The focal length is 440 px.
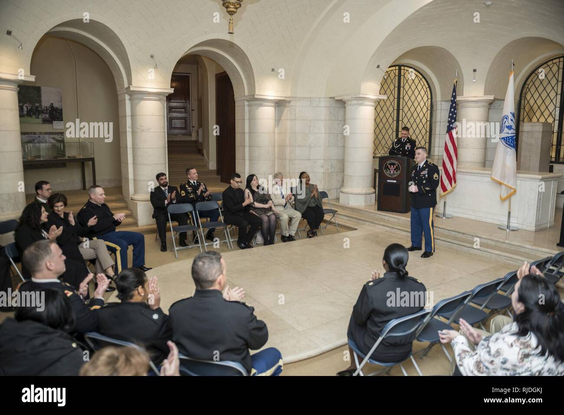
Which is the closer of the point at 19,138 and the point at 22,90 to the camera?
the point at 19,138

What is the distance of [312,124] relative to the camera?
33.0 ft

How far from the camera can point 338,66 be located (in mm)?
9703

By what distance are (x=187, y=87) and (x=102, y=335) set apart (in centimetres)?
1309

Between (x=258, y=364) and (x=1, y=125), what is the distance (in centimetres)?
592

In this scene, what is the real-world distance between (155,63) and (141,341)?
21.8ft

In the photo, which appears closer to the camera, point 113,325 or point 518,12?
point 113,325

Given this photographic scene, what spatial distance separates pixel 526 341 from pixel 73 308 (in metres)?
2.51

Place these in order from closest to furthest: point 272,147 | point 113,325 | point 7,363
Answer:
point 7,363 < point 113,325 < point 272,147

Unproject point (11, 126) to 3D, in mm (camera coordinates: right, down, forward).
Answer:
(-4094, -1230, 6641)

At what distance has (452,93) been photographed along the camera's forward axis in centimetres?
807

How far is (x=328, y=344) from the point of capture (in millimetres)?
3941

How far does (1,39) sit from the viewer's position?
21.0ft

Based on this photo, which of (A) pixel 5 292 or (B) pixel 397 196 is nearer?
(A) pixel 5 292

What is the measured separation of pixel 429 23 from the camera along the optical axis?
884cm

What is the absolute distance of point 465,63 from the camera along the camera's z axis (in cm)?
985

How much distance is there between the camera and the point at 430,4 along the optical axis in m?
8.15

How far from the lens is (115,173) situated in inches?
422

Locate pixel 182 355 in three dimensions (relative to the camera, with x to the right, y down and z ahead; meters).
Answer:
(-0.57, 0.84, 2.49)

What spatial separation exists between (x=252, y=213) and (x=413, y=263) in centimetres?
273

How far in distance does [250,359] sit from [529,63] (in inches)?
414

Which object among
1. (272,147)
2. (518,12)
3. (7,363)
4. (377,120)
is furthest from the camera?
(377,120)

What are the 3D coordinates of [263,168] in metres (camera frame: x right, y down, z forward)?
(-0.42, -0.89, 9.95)
